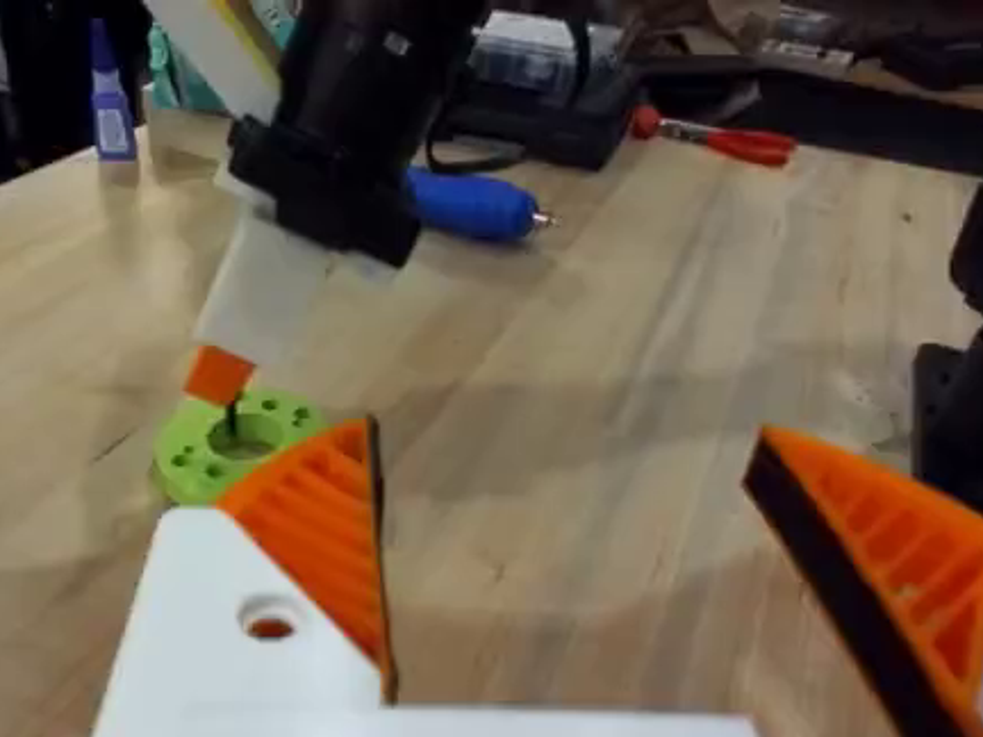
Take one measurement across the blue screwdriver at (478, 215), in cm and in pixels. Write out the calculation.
Real size ~ 4.5 cm
Edge pixels: (476, 237), (483, 178)
Size in pixels = sqrt((483 - 476)**2 + (237 - 178)**2) = 59 px
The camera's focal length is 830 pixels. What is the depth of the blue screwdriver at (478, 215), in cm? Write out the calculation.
Depth = focal length * real size / size in pixels = 830 * 4.5 / 59 = 63.3 cm
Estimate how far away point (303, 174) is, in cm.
25.8
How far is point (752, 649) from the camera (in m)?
0.355
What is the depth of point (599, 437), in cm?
46.6
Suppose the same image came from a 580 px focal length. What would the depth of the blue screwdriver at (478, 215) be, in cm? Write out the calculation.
Depth = focal length * real size / size in pixels = 580 * 4.5 / 59 = 44.2 cm
